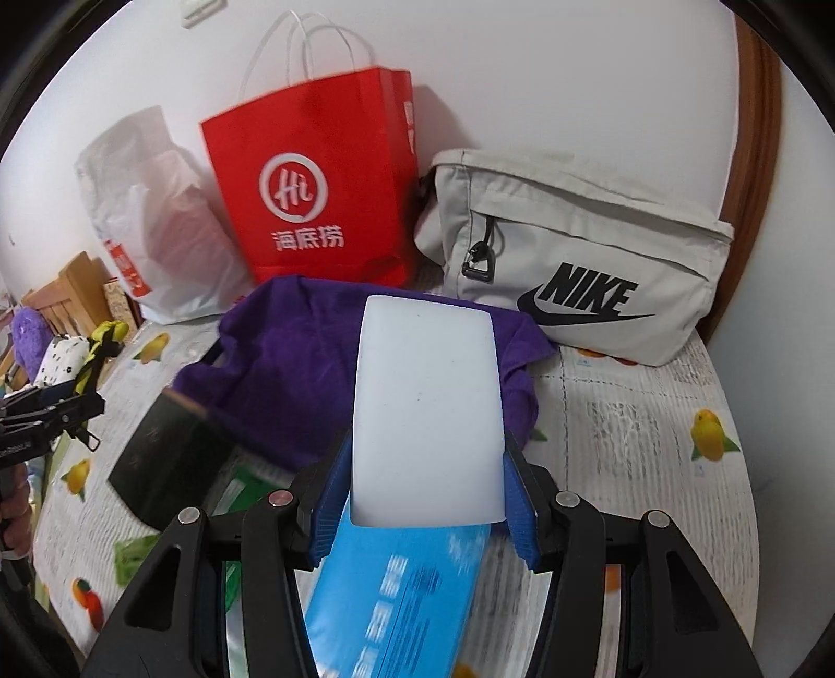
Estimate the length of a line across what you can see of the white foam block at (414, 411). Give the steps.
Actual size ~ 5.1 cm
Edge pixels: (354, 411), (501, 411)
Apparent size = 501 - 354 = 147 px
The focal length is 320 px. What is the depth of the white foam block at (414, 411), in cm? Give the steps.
Distance from the camera = focal length * actual size / apparent size = 320 * 5.1 / 147 = 11.1 cm
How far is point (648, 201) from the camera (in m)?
0.229
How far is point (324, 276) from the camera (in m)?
0.383
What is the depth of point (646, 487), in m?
0.211
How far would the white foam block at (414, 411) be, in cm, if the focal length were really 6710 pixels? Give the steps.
Distance from the camera = focal length * actual size / apparent size = 6710 * 5.1 / 147 = 232.8 cm
